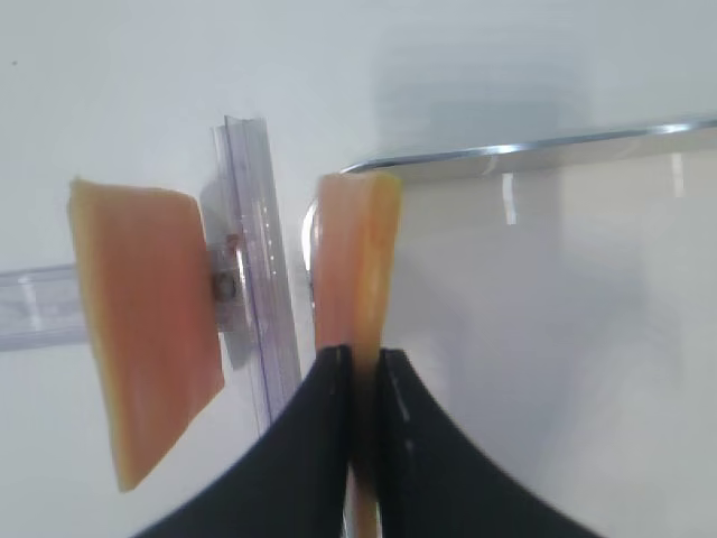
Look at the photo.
What depth does the camera see pixel (x=7, y=130) at? In cm, please.
The depth at pixel (x=7, y=130) is 23.4 centimetres.
Has pixel (x=586, y=230) got more than 30 centimetres of space between it and the camera? Yes or no?
no
Tell me if pixel (x=514, y=189) is nearer to the camera than 60 centimetres. Yes or no?
yes
